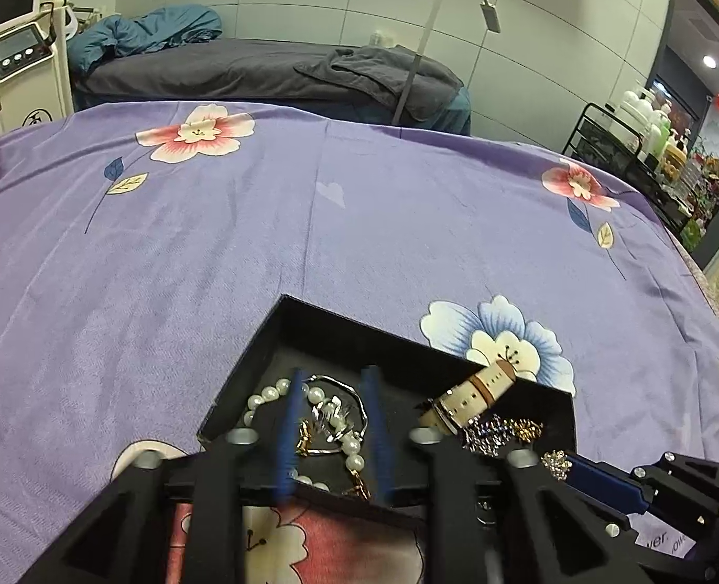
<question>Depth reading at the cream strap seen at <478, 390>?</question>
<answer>I'd estimate 0.140 m.</answer>
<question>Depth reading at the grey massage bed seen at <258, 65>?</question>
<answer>I'd estimate 0.653 m.</answer>
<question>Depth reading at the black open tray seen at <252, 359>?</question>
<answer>I'd estimate 0.157 m.</answer>
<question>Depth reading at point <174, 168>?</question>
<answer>I'd estimate 0.301 m.</answer>
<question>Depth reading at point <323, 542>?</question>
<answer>I'd estimate 0.125 m.</answer>
